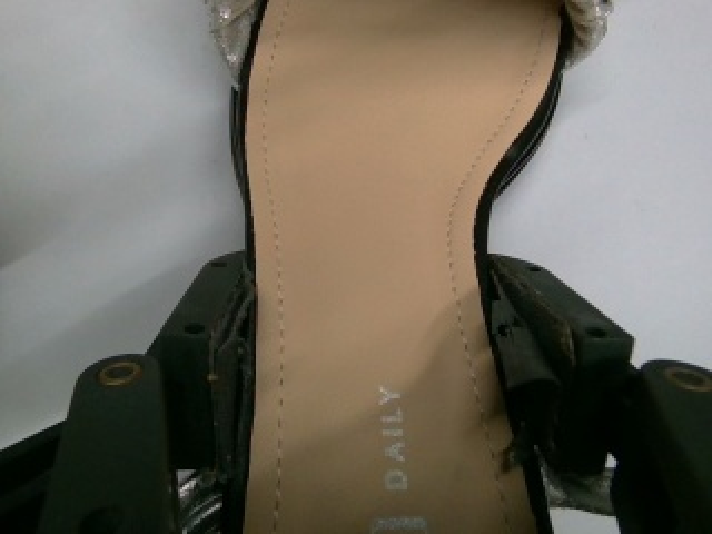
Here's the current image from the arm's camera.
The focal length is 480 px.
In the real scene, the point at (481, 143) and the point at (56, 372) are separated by 4.3 inches, point to point.
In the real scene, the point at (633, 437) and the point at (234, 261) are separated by 2.7 inches, point to point.
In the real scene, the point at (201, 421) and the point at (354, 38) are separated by 3.4 inches, point to point.
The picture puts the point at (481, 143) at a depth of 4.0 inches.
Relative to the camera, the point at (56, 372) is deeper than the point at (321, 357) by 1.1 inches.
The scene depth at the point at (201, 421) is 2.7 inches.
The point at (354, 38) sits 4.2 inches from the camera.
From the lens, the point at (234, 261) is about 3.6 inches away.
